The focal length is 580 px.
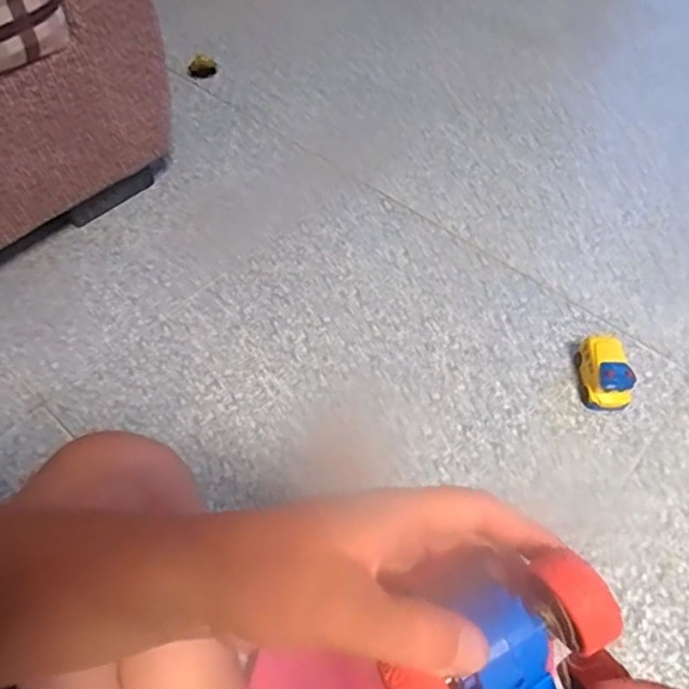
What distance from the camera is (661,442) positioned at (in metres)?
0.726

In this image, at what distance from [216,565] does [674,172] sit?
1109 mm

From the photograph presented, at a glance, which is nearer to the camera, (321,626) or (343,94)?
(321,626)

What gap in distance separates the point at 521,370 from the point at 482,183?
1.291 ft

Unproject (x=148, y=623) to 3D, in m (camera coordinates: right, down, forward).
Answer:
(-0.085, 0.121, 0.250)

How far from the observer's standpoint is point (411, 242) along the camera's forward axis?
928mm

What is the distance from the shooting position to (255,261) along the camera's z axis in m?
0.891

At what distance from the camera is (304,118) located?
1.138 m

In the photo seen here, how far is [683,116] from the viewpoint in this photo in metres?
1.148

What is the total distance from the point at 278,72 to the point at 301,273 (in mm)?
583

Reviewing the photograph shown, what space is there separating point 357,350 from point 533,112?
0.682m

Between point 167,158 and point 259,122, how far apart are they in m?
0.194

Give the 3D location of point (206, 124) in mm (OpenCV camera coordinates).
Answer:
(-261, -415, 1098)

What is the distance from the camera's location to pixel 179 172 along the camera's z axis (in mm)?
1016

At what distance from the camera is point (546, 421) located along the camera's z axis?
73.8 cm

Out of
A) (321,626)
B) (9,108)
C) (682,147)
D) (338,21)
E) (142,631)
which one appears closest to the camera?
(321,626)

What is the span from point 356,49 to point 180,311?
78.2 cm

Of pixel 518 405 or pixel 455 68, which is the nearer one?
pixel 518 405

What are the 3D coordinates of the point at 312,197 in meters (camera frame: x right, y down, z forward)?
(-0.055, -0.250, 0.988)

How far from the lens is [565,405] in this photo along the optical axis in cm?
75.2

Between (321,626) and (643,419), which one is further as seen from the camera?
(643,419)

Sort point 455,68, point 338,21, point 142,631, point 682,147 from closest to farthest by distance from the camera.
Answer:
point 142,631, point 682,147, point 455,68, point 338,21

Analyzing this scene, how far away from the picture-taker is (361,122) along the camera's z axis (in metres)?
1.137
